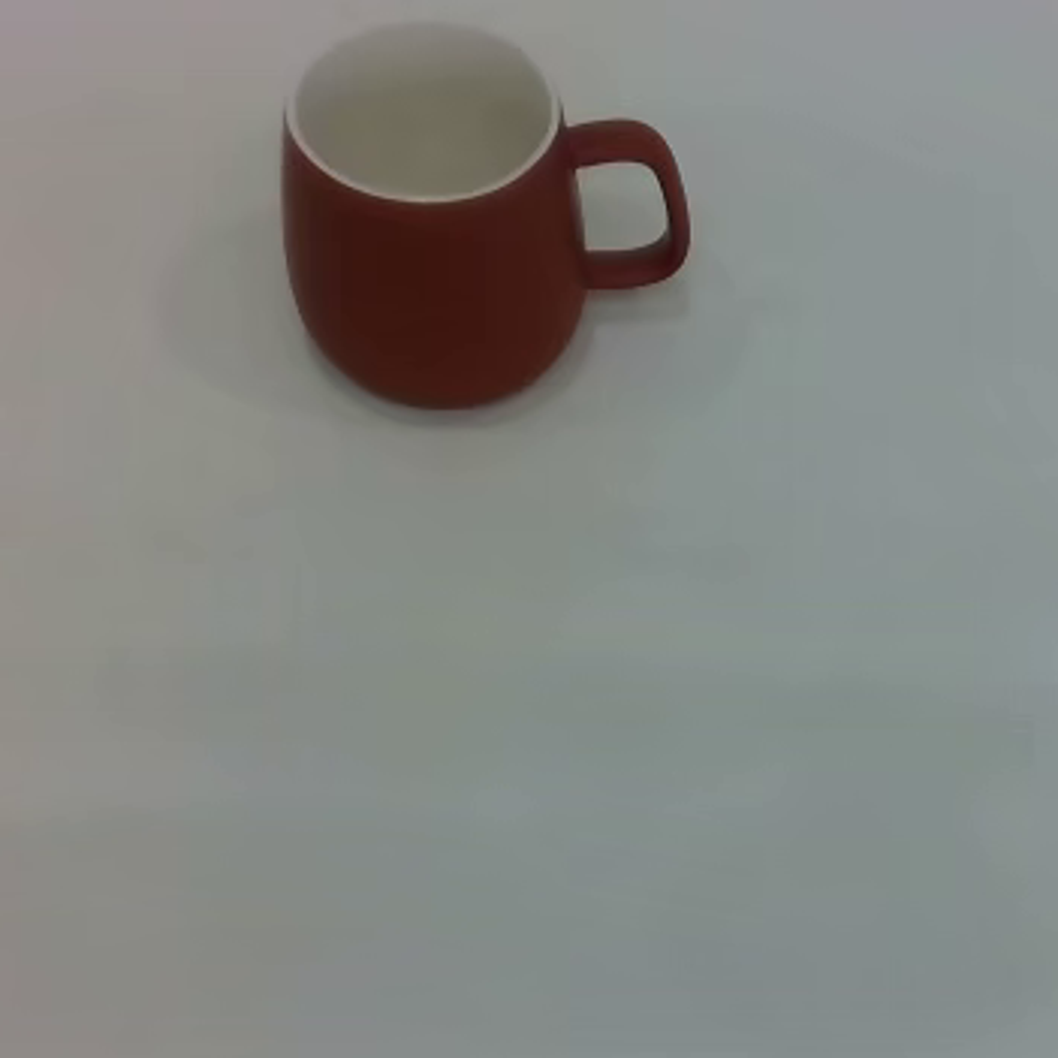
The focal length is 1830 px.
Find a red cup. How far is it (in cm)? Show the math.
Position in the image: (444, 269)
Edges: (302, 315), (562, 114)
Apparent span = √((562 - 302)² + (315 - 114)²) = 329 px
True span ≈ 10.2 cm
Distance = focal length × true span / apparent span = 1830 × 10.2 / 329 = 56.7 cm
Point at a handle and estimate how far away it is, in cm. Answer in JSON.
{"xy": [598, 143], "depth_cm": 56.2}
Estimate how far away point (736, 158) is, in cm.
64.0
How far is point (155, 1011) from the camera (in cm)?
47.4
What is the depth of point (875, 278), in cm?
61.5
